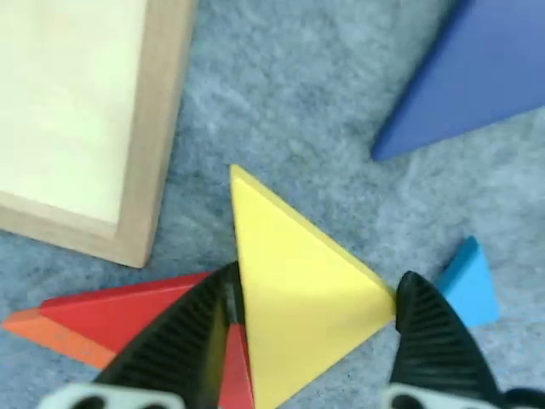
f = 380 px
**Question:** How much distance separates the camera from the red triangle near 129,311 in meters?
**Answer:** about 0.13 metres

**Question:** How much distance separates the camera from the large blue triangle near 477,77 in meters?
**Answer:** about 0.10 metres

**Question:** How much distance separates the camera from point 446,199 in meters?
**Answer:** about 0.12 metres

